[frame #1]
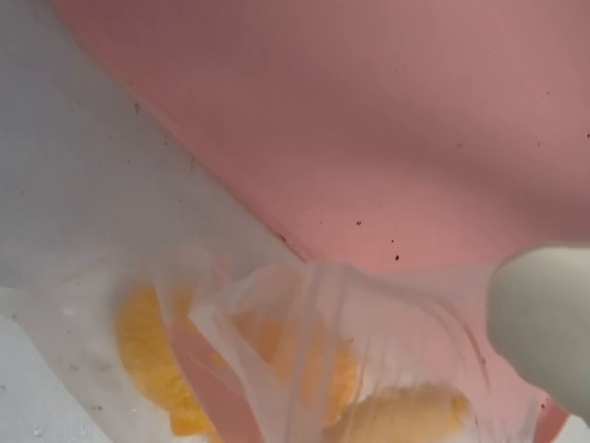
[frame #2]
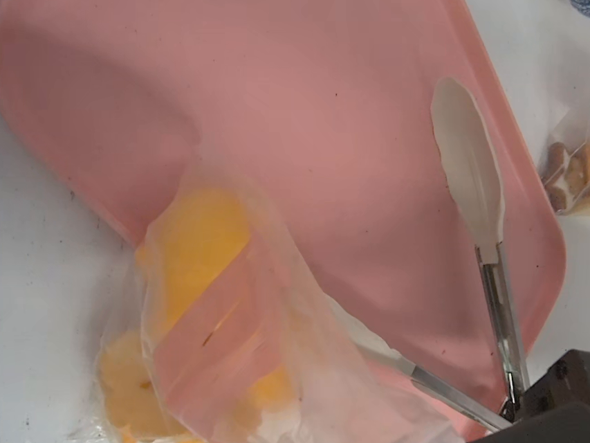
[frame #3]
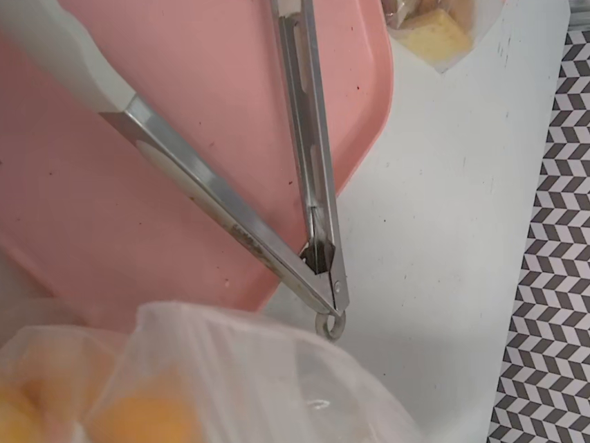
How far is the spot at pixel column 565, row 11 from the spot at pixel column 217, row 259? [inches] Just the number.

30.7

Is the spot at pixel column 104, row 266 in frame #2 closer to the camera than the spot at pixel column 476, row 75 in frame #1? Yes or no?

Yes

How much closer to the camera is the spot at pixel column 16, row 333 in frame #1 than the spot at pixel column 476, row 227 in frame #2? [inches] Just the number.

5.6

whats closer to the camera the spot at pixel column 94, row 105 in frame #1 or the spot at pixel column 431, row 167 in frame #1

spot at pixel column 94, row 105 in frame #1

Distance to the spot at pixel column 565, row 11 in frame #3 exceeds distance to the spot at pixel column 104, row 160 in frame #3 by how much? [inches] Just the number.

22.8

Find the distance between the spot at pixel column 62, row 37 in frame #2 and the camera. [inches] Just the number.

7.5

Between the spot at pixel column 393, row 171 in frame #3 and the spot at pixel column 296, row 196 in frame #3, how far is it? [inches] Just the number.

5.3

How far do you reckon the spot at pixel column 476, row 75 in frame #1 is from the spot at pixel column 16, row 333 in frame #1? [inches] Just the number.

8.3

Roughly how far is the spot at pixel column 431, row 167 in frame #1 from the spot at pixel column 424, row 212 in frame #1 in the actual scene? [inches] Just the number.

0.7

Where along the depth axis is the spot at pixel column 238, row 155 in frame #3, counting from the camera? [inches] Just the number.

8.9

